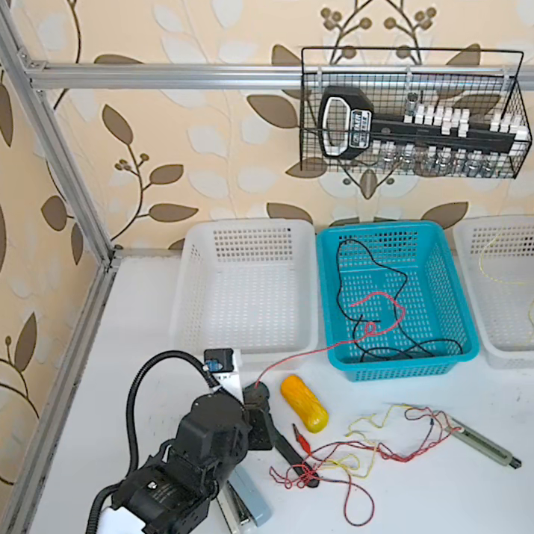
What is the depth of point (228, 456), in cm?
62.3
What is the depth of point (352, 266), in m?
1.188
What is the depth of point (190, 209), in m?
1.177
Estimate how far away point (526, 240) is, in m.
1.167
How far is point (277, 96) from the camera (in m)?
0.975
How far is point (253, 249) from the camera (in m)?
1.169
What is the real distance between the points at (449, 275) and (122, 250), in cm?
74.4
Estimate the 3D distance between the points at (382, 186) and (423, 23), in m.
0.323
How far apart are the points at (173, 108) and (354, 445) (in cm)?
68.1
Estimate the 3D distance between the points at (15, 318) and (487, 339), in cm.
81.9
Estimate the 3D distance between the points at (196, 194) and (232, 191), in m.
0.076
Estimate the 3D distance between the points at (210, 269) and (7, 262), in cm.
38.6
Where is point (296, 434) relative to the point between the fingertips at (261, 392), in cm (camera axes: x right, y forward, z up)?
4.3, 13.5, -9.3
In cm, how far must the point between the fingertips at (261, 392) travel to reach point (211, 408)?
20.7
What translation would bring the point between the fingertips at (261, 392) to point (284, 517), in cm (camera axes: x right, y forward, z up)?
3.0, 5.1, -20.5
